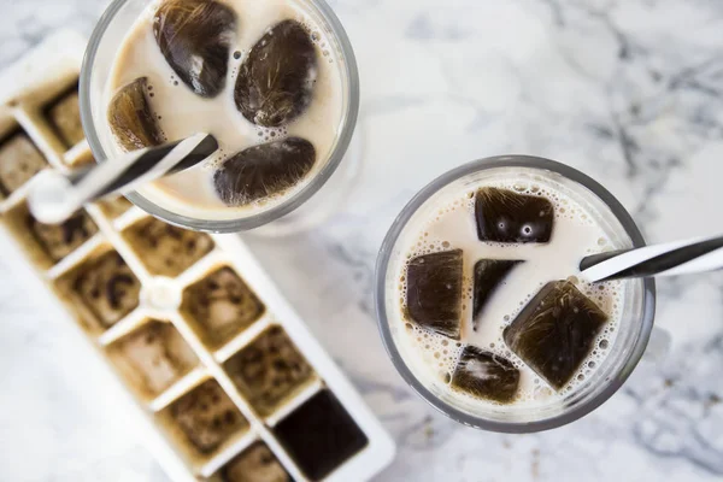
Q: Verify: width of the clear glass tumbler at [553, 406] > 100 mm? (Y/N)
A: N
Q: Range to the glass rim at [383, 309]? Answer in a sentence.
A: The glass rim at [383, 309] sits 351 mm from the camera.
Q: Can you estimate how wide the frozen coffee cube at [556, 331] actually is? Answer in a sentence.
A: The estimated width of the frozen coffee cube at [556, 331] is 28 mm.
Q: Before I do anything, I need to know how wide the glass of iced coffee at [510, 295] is. Answer in a sentence.
A: Edge to edge, the glass of iced coffee at [510, 295] spans 86 mm.
Q: Find the depth of the glass of iced coffee at [510, 295]. Answer in a sentence.
A: From where the picture was taken, the glass of iced coffee at [510, 295] is about 351 mm away.
Q: Distance of the frozen coffee cube at [556, 331] from the lens? Answer in a sentence.
A: The camera depth at the frozen coffee cube at [556, 331] is 343 mm.
